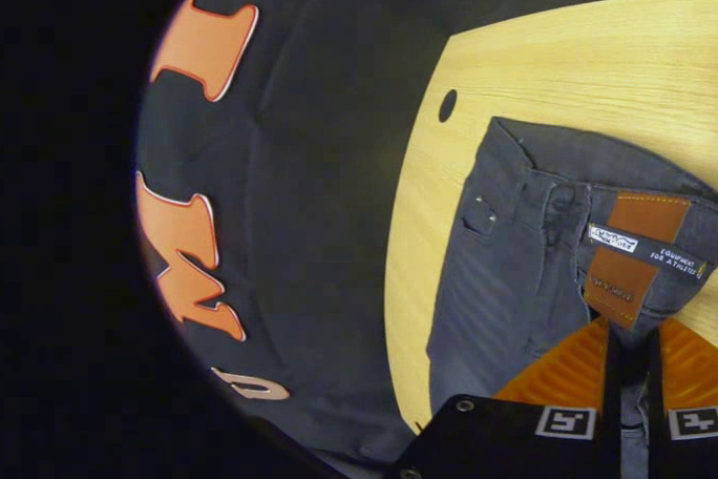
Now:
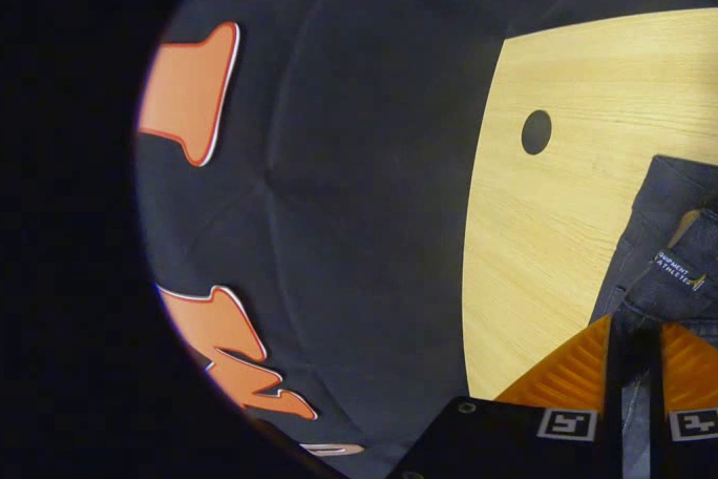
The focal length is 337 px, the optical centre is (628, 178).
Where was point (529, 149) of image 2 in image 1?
[441, 119]
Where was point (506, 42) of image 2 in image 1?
[451, 37]
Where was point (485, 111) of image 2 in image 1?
[426, 90]
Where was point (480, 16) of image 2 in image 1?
[433, 17]
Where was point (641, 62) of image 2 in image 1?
[514, 51]
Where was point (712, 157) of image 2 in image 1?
[527, 117]
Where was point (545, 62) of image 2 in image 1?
[468, 53]
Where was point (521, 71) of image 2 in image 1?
[453, 60]
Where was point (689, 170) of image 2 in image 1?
[511, 127]
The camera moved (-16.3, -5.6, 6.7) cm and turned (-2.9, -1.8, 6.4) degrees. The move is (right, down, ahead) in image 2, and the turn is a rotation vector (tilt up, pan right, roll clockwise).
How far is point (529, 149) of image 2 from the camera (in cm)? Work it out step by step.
In image 1: (441, 119)
Lens distortion: too large to triangulate
Depth ≈ 38.9 cm
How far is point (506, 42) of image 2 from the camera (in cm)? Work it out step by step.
In image 1: (451, 37)
Lens distortion: too large to triangulate
Depth ≈ 45.7 cm
